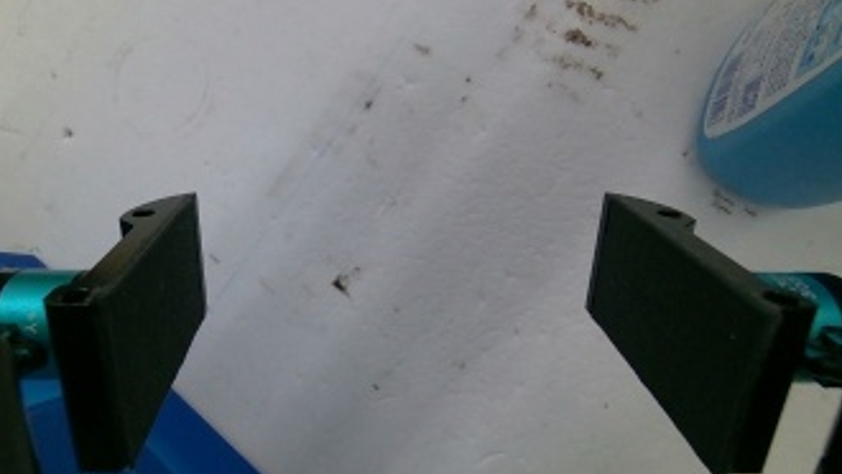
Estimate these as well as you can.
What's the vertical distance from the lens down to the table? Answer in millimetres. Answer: 222
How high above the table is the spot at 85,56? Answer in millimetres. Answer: 0
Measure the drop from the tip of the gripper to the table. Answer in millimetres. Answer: 109
